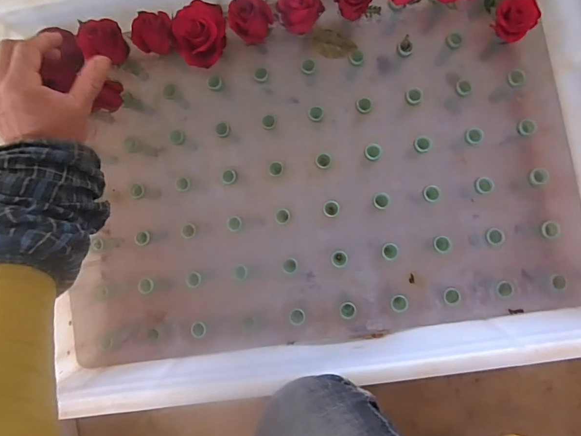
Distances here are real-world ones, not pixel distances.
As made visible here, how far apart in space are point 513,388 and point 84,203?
0.702 m

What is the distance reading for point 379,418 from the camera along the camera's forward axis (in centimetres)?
28.1

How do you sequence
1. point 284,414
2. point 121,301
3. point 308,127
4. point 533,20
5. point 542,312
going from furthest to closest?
point 308,127, point 121,301, point 542,312, point 533,20, point 284,414

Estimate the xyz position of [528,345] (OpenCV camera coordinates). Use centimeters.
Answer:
(21.2, 11.2, 35.3)

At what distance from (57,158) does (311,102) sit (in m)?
0.307

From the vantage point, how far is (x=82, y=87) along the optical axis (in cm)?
32.9

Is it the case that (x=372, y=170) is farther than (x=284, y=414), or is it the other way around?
(x=372, y=170)

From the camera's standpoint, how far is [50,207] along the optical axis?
11.94 inches

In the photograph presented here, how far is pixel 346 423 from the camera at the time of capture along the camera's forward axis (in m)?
0.257

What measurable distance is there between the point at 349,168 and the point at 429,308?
0.639 feet

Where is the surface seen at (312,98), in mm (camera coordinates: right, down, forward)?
(29, -160, 498)

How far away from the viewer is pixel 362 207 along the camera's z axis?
49.8 cm

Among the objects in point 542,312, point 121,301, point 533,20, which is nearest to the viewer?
point 533,20

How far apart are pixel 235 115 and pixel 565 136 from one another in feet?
1.293

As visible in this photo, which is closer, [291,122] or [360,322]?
[360,322]

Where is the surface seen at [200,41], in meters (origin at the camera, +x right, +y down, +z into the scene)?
(-0.100, -0.197, 0.407)

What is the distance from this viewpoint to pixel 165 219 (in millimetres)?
500

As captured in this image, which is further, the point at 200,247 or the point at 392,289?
the point at 200,247

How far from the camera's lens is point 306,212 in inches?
20.00

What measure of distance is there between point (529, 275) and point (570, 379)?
35.5 cm

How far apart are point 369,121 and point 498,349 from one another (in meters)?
0.302

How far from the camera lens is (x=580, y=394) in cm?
64.5

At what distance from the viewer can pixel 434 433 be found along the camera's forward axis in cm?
65.2
